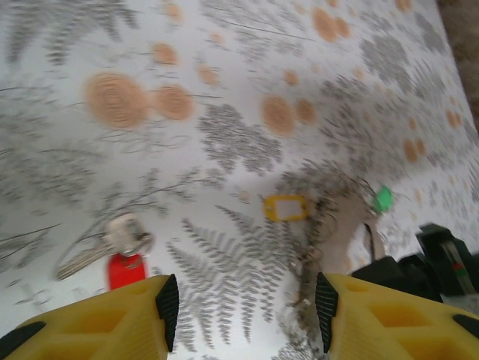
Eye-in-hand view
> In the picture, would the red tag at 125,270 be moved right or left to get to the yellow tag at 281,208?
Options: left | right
right
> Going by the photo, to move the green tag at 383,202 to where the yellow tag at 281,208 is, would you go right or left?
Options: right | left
left
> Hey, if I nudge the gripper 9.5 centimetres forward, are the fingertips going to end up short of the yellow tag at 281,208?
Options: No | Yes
Yes
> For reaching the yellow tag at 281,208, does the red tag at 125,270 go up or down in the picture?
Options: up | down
up
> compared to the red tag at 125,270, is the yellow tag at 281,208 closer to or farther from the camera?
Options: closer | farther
farther
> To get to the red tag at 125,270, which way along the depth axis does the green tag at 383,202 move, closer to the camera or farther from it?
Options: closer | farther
closer
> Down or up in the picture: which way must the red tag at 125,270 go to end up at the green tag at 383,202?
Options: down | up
up
